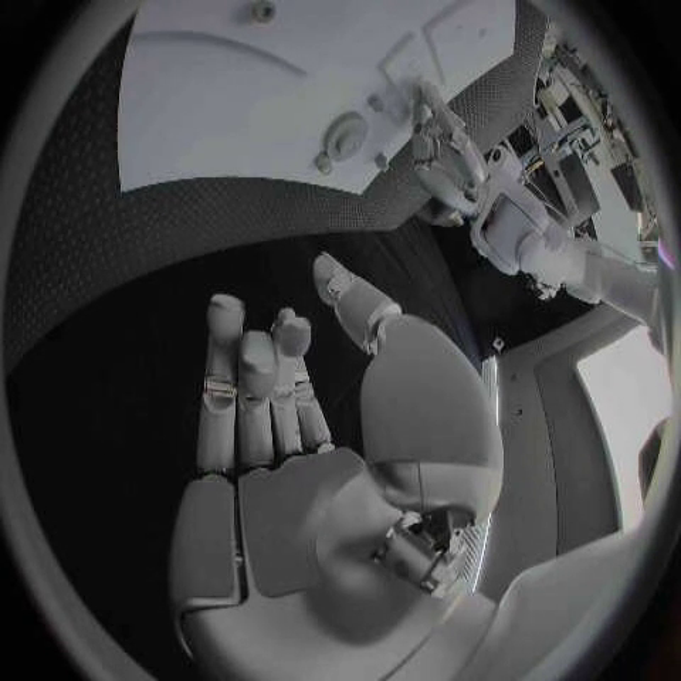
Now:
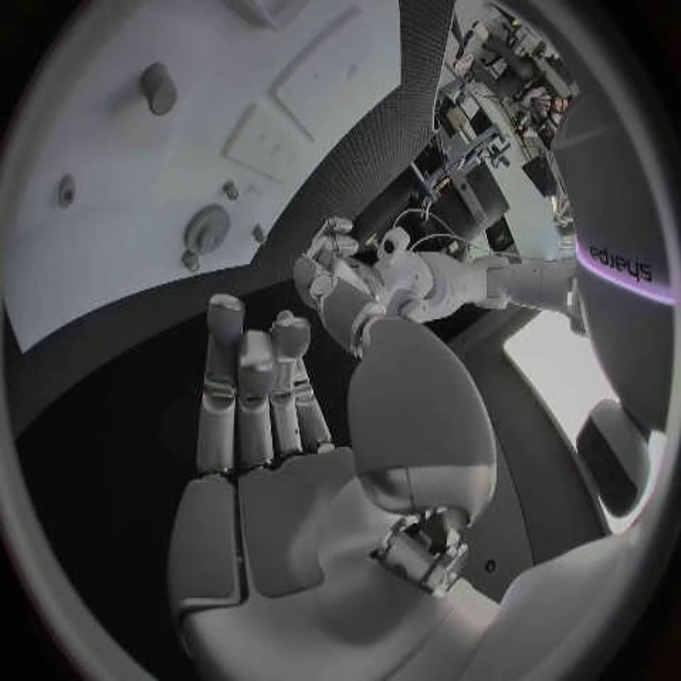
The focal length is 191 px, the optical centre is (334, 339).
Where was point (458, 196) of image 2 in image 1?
[552, 182]
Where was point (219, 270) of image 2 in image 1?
[334, 189]
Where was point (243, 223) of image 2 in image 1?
[374, 142]
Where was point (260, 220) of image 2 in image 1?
[385, 147]
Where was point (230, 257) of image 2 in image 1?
[349, 179]
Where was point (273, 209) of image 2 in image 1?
[396, 141]
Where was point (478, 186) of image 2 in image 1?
[571, 177]
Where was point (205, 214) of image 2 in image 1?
[348, 119]
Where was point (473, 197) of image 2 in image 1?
[565, 187]
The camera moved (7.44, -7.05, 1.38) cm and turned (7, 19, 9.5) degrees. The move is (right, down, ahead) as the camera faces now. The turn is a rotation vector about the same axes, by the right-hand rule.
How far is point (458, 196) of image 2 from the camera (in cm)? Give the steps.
In image 1: (552, 182)
Lens distortion: too large to triangulate
Depth ≈ 94.6 cm
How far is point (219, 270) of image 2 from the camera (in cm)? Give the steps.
In image 1: (334, 189)
Lens distortion: too large to triangulate
Depth ≈ 29.9 cm
